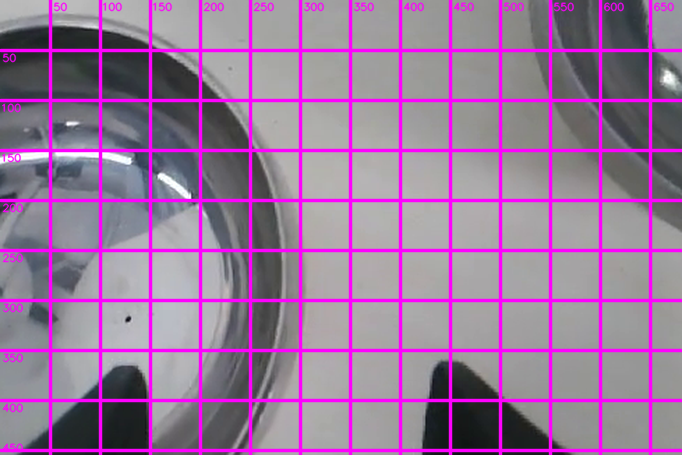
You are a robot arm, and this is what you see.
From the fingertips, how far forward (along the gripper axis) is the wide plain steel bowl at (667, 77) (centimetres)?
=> Approx. 10 centimetres.
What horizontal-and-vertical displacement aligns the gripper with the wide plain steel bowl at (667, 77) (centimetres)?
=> Move 11 centimetres to the right and 4 centimetres up.
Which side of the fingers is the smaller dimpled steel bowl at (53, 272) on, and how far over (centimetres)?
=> 8 centimetres to the left to line up with the smaller dimpled steel bowl at (53, 272).
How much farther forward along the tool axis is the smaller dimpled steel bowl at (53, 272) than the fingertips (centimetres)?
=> It's 11 centimetres.
